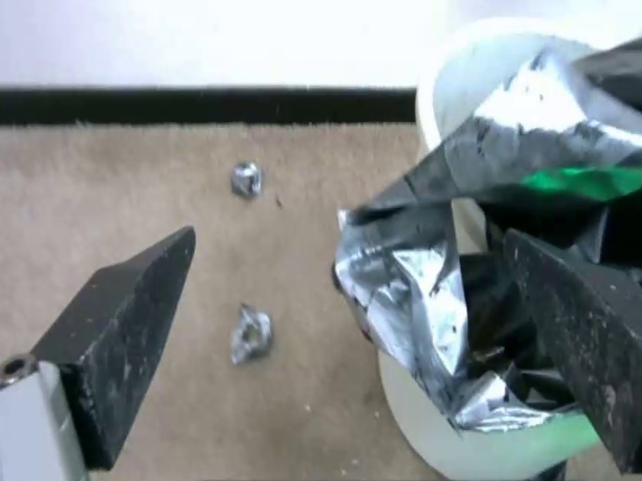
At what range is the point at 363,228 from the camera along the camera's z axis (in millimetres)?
185

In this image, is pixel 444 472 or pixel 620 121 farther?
pixel 444 472

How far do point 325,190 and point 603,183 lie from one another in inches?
18.67

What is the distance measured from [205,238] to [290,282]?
0.131 metres

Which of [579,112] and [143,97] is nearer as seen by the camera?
[579,112]

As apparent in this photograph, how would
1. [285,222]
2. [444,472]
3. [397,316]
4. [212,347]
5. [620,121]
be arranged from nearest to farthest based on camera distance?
[620,121], [397,316], [444,472], [212,347], [285,222]

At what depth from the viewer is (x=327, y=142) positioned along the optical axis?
25.90 inches

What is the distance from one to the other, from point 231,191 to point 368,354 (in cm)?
27.7

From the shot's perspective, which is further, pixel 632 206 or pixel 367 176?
pixel 367 176

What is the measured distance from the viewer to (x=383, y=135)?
2.242ft

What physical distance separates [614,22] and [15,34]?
0.924m

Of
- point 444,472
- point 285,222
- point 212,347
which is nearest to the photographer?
point 444,472

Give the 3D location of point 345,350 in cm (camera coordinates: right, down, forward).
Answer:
(3.1, 10.2, 47.1)

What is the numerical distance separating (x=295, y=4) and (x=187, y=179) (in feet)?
0.837

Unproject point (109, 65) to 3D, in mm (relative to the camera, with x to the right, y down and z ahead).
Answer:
(-320, -198, 569)

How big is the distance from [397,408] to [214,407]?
0.201 meters

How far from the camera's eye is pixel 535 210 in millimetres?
161

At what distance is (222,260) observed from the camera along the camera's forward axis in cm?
51.5

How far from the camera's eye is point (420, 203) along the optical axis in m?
0.170

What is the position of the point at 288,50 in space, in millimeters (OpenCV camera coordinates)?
(-51, -224, 596)

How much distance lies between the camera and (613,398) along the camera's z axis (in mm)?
82

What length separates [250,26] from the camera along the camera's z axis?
0.564 m

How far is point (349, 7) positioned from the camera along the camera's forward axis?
0.566 m
